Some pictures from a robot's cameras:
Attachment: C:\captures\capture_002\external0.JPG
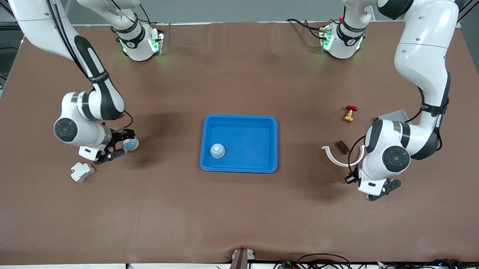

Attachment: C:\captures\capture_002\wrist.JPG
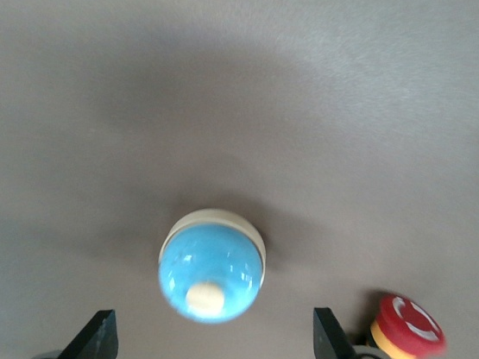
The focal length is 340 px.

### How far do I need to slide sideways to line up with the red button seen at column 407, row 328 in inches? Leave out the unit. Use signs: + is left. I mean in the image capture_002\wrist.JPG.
-4.1

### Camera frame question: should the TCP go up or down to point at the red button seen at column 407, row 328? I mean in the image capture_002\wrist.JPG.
down

